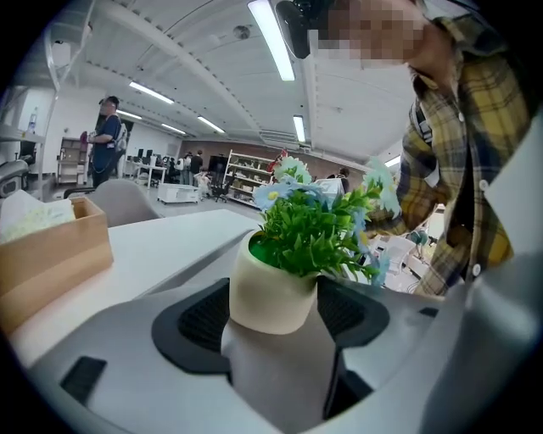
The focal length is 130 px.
What's the camera depth reading for pixel [310, 164] in m? Leave out the unit.
4.3
What distance separates pixel [209, 143] from the camera in m? Leave out the unit.
4.6
In terms of depth, which comes first from the camera: pixel [300, 136] or pixel [243, 172]?
pixel [300, 136]
Looking at this photo, what's the depth of pixel [319, 175] in m? Leave out the unit.
4.3
camera to pixel [187, 192] distance pls
I need it in m. Leave out the unit.
3.0
What's the distance to pixel [259, 119] from the camera position in m? Leave out the unit.
3.4
How far is pixel [187, 192] to pixel [319, 175] in m? Leave out the unit.
4.2
